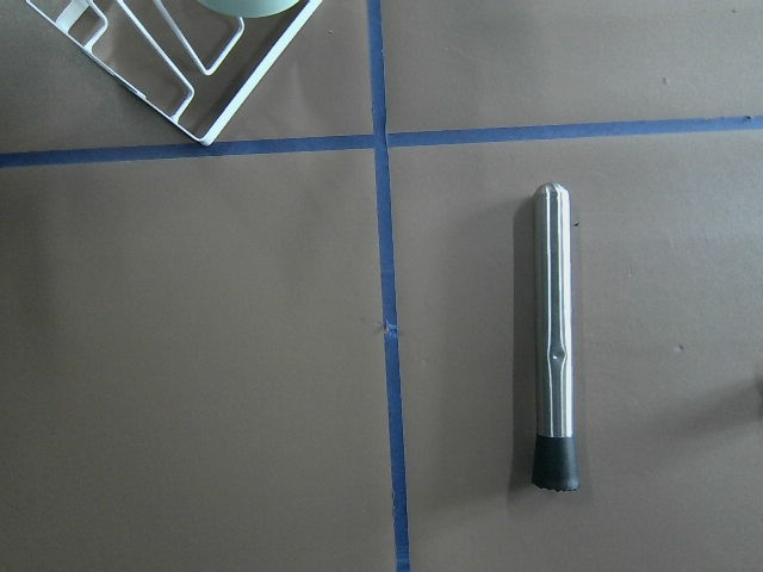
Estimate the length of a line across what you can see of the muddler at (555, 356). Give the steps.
True span ≈ 20.7 cm
Endpoints: (555, 184), (555, 490)
Span in the image = 490 − 184 = 306 px
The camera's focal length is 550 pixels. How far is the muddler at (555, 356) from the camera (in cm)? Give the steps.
Depth = focal length × true span ÷ span in the image = 550 × 20.7 ÷ 306 = 37.2 cm
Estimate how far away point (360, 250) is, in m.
0.394
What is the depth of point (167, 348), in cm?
39.1
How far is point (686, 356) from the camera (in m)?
0.397
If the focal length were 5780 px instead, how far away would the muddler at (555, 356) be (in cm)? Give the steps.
Depth = focal length × true span ÷ span in the image = 5780 × 20.7 ÷ 306 = 391.0 cm
